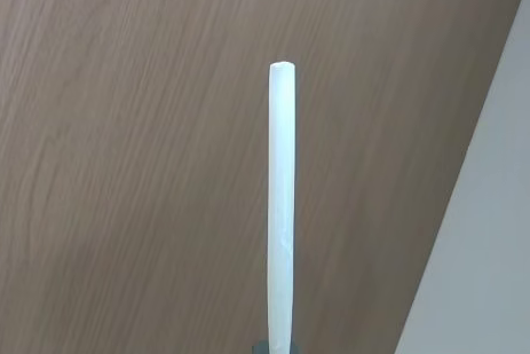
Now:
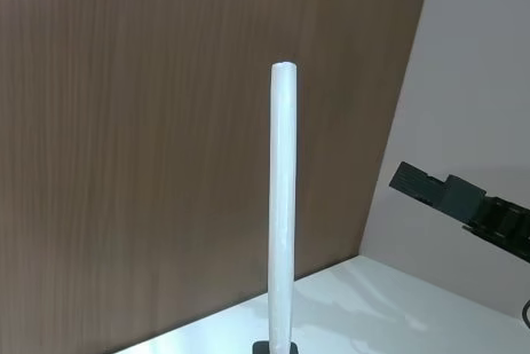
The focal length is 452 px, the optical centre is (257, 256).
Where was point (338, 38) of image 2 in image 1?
[357, 269]
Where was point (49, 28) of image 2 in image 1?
[93, 264]
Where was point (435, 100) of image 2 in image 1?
[442, 328]
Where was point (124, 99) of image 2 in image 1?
[146, 326]
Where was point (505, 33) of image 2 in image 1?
[511, 283]
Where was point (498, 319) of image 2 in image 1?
out of view
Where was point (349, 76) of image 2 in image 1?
[363, 301]
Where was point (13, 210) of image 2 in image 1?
out of view
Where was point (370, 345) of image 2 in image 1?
out of view
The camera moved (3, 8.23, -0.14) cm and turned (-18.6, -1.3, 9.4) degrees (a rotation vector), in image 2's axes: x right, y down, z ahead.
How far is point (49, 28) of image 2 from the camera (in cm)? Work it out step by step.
In image 1: (93, 264)
Lens distortion: small
With the camera's turn undone = (93, 264) rotated by (18.6, 1.3, -9.4) degrees = (90, 142)
Shift in y = 142 − 28 = 114 px
Pixels from centre = 142 − 256 = -114 px
Depth = (focal length × move down − pixels from centre × move ahead) ÷ shift = (452 × 8.23 − (-114) × (-0.14)) ÷ 114 = (3719.96 − 15.96) ÷ 114 = 3704 ÷ 114 = 32.5 cm
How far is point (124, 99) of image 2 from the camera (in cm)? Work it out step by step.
In image 1: (146, 326)
Lens distortion: small
With the camera's turn undone = (146, 326) rotated by (18.6, 1.3, -9.4) degrees = (158, 195)
Shift in y = 195 − 99 = 96 px
Pixels from centre = 195 − 256 = -61 px
Depth = (focal length × move down − pixels from centre × move ahead) ÷ shift = (452 × 8.23 − (-61) × (-0.14)) ÷ 96 = (3719.96 − 8.54) ÷ 96 = 3711.42 ÷ 96 = 38.7 cm
